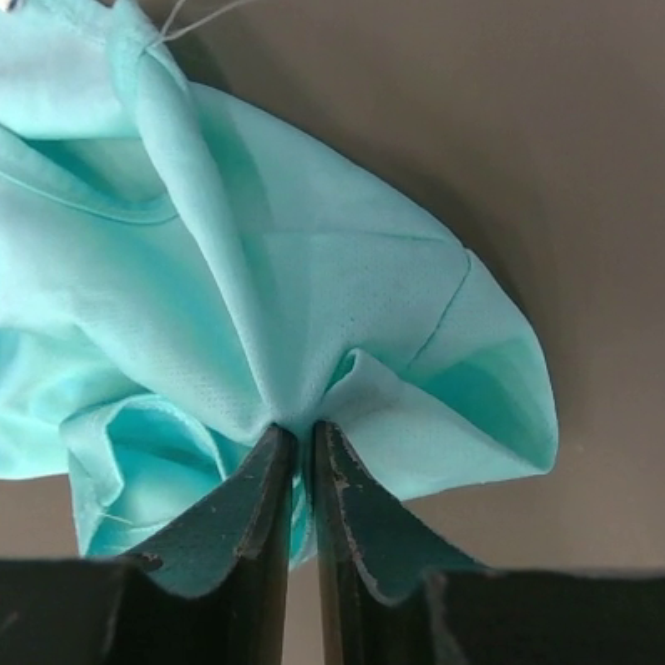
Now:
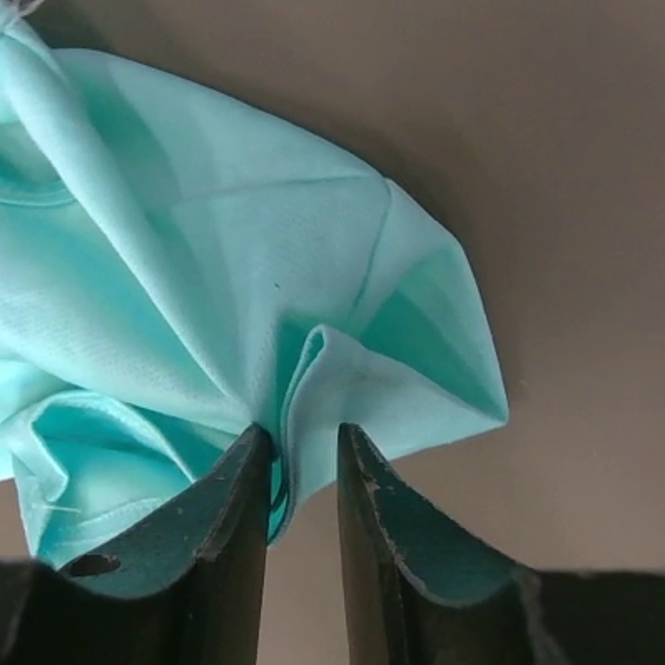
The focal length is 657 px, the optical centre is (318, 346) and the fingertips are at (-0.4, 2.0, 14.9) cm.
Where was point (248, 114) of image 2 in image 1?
[346, 166]
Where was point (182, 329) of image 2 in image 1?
[250, 348]
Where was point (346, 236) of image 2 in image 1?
[424, 289]
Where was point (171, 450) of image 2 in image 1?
[221, 465]
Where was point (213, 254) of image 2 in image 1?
[293, 283]
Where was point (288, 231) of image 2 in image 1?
[369, 274]
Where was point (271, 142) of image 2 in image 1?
[364, 195]
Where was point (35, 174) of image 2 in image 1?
[128, 192]
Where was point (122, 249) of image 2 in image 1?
[213, 262]
